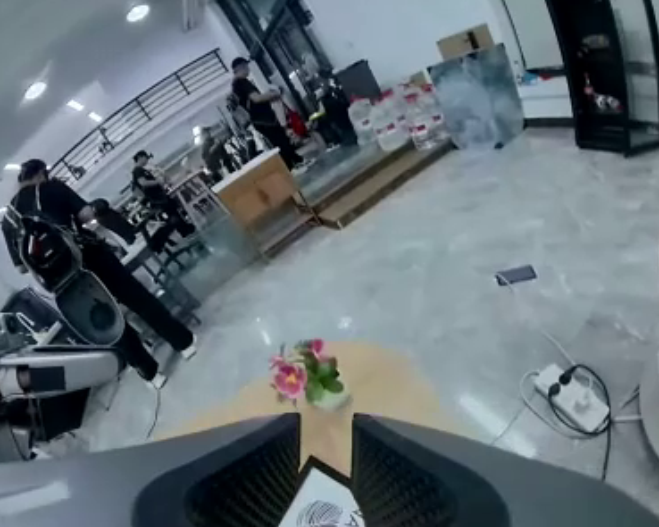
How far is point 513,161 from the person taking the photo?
1.745 metres

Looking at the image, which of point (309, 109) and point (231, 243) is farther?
point (309, 109)

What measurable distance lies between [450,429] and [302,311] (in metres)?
1.278

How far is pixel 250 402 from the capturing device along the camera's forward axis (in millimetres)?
543

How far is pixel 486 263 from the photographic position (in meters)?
1.145

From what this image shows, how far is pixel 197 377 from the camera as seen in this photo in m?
1.555

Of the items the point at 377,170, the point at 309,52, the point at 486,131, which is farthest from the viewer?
the point at 309,52

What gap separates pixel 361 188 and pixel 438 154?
2.735 ft

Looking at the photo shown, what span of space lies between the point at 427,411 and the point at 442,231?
1321 mm

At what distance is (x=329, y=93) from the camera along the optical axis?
3.056m

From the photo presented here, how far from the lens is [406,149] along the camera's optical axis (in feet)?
8.604

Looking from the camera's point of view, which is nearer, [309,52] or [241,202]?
[241,202]

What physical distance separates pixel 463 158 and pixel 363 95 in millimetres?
1464

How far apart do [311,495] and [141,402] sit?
204.3cm

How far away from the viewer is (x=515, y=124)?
2031mm

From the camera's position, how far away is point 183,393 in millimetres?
1487

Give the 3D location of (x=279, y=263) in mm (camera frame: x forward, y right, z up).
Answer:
(2271, -425, 3)

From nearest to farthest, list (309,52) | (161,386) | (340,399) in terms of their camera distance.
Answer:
(340,399) → (161,386) → (309,52)

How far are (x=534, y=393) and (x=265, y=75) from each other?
25.657 feet

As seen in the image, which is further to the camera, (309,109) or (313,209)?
(309,109)

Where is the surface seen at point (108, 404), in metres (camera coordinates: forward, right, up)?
(1.865, -2.060, -1.268)

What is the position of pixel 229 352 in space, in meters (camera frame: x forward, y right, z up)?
(1.597, -0.639, -0.563)

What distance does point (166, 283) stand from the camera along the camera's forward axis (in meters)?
2.464
